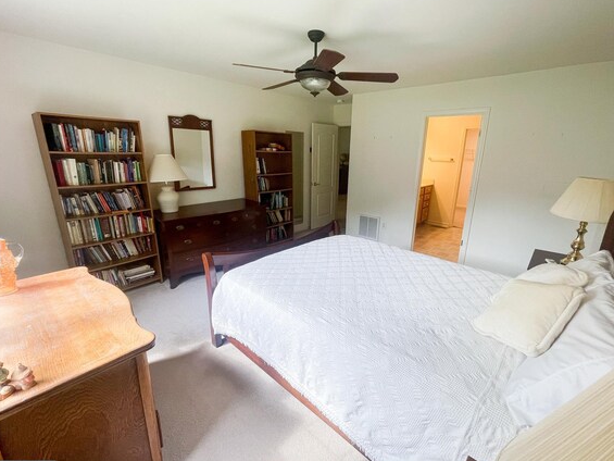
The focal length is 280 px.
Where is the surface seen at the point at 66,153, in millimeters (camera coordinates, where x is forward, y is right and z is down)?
(2390, -1986, -640)

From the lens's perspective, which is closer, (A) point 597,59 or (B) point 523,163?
(A) point 597,59

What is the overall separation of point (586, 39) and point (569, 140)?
3.34ft

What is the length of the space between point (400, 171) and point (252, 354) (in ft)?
10.2

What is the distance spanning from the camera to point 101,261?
9.10ft

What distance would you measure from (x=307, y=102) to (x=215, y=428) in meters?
4.40

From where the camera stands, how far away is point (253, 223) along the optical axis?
11.7ft

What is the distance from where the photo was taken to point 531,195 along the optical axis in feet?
9.56

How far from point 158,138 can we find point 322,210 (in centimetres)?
291

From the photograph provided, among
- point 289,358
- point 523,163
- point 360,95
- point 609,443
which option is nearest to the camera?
point 609,443

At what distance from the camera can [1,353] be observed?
98cm

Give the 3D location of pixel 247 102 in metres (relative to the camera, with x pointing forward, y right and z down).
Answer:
(3.77, -0.79, -1.73)

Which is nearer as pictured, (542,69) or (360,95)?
(542,69)

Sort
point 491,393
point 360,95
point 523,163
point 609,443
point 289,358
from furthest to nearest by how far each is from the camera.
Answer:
point 360,95
point 523,163
point 289,358
point 491,393
point 609,443

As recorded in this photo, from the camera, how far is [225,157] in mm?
3721

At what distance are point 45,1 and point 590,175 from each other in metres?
4.53

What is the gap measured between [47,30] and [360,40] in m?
2.37

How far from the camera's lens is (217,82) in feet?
11.3

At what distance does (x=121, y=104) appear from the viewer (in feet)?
9.27

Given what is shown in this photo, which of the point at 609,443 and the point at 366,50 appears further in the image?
the point at 366,50

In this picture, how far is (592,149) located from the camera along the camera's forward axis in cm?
254

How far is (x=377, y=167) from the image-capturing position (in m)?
4.07

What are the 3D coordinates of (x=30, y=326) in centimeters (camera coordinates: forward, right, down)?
(112, -106, 37)
